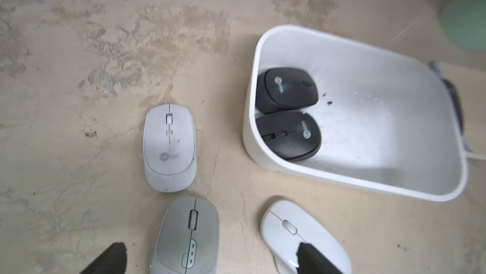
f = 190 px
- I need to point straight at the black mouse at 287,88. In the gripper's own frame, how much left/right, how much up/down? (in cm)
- right: 8.8 centimetres, up: 3.7 centimetres
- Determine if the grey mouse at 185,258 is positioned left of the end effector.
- yes
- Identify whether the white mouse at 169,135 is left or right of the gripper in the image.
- left
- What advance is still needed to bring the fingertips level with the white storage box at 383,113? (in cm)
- 20.7 centimetres
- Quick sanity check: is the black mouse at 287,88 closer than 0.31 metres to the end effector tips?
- yes
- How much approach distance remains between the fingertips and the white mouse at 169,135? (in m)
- 0.125 metres
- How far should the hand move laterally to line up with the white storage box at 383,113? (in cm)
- right: 24.6 centimetres
